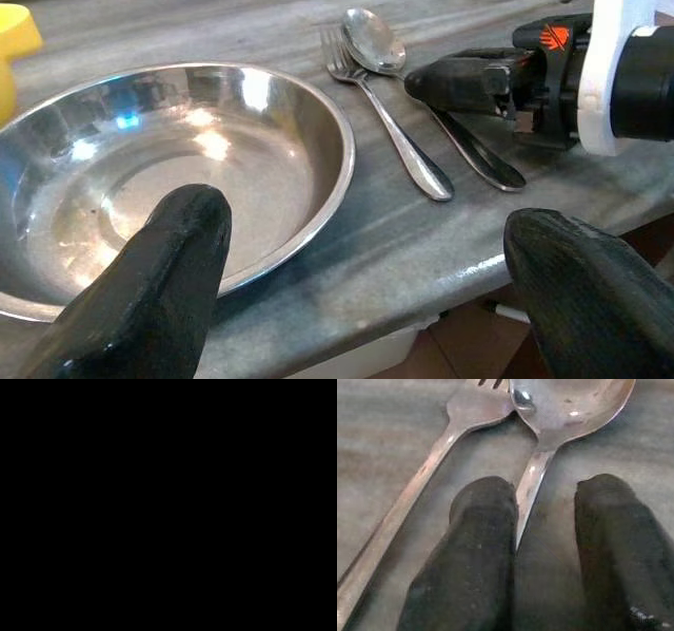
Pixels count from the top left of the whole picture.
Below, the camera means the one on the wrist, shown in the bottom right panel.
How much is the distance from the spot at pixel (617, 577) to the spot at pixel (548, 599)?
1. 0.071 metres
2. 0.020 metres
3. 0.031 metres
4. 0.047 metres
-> 3.
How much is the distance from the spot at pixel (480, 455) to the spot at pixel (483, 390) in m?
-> 0.021 metres.
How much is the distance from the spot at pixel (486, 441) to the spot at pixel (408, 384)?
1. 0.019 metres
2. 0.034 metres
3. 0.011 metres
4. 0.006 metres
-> 2.
